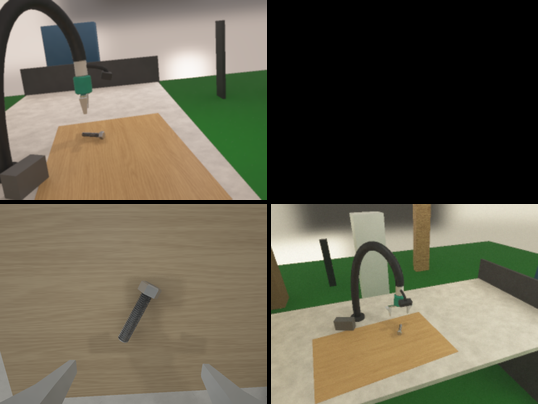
Prompt: Tell me how far into the scene the bolt at pixel (138, 309) sits, measured from the camera.
Response: 7.7 inches, roughly.

Prompt: What depth would a depth sensor at the camera report for the spot at (64, 269)?
Response: 7.8 inches or so.

Prompt: Which one is farther, camera-wise: the spot at (182, 251) or the spot at (237, 324)?
Response: The spot at (237, 324), it's more distant.

